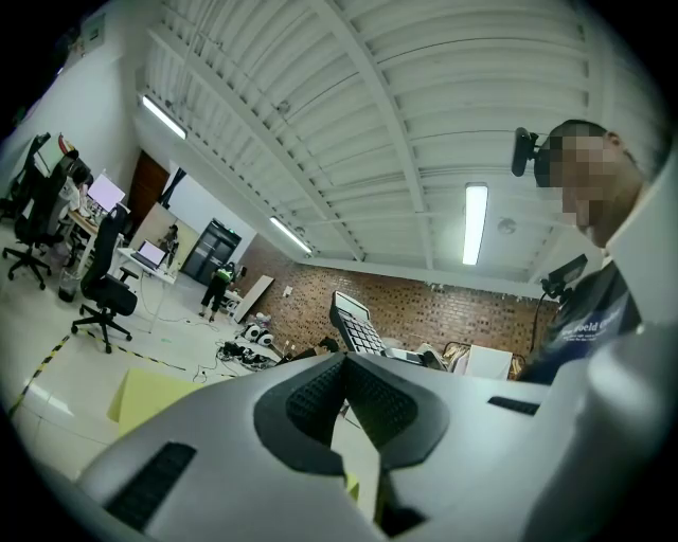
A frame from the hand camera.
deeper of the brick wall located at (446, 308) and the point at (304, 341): the point at (304, 341)
